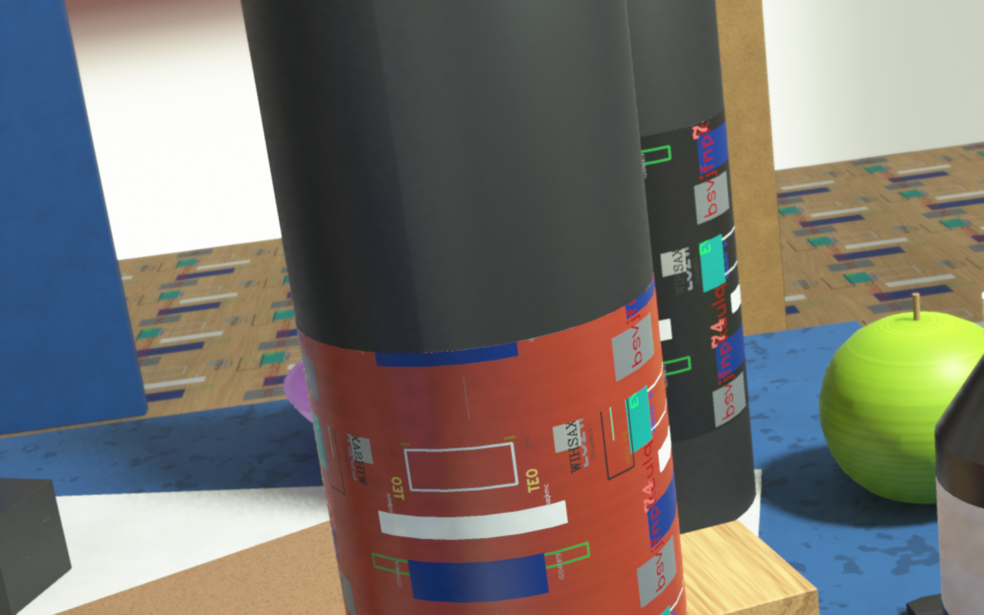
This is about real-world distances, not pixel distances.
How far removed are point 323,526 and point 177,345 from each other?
3.545 m

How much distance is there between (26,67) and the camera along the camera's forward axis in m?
3.301

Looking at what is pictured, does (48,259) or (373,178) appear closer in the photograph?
(373,178)

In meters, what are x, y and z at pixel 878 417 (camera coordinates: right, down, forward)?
(0.140, 0.040, 0.557)

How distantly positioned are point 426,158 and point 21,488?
1.134 feet

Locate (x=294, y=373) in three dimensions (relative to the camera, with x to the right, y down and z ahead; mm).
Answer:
(-92, 31, 716)

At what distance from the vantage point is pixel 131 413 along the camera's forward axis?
3538 mm

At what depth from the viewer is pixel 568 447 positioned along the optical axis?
34.7cm

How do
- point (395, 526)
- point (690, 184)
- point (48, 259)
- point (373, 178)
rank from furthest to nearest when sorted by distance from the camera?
point (48, 259), point (690, 184), point (395, 526), point (373, 178)

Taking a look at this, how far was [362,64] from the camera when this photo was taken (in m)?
0.320

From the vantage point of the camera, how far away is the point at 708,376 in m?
0.567

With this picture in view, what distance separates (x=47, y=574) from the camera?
0.608m

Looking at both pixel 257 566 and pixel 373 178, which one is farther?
pixel 257 566

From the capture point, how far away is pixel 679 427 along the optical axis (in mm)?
566

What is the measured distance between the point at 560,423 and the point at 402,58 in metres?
0.088

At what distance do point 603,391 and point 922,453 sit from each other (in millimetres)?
244

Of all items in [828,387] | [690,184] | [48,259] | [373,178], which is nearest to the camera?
[373,178]

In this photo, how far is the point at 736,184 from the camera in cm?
291.3

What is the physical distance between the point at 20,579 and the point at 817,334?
0.408 m

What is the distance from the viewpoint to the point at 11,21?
3.271m

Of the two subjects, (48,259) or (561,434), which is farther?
(48,259)

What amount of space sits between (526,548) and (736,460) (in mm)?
250

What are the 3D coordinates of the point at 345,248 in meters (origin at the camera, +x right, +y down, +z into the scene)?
(-0.032, -0.013, 0.337)
